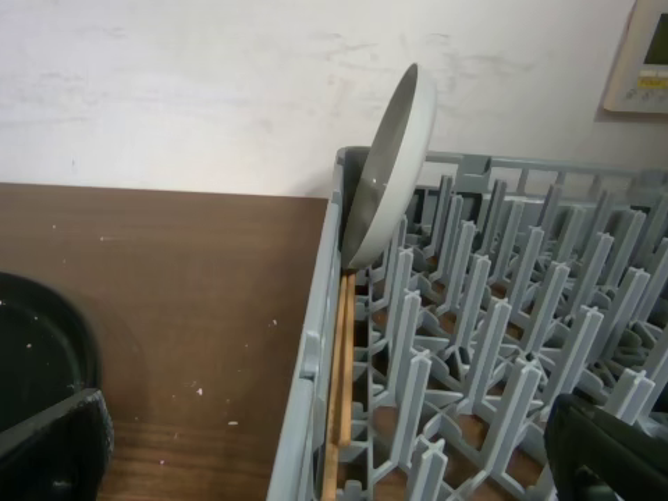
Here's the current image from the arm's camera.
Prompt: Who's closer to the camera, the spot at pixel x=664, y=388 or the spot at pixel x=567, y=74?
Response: the spot at pixel x=664, y=388

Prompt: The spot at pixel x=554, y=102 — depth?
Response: ~56.0cm

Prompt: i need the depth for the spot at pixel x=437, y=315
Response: ~39.2cm

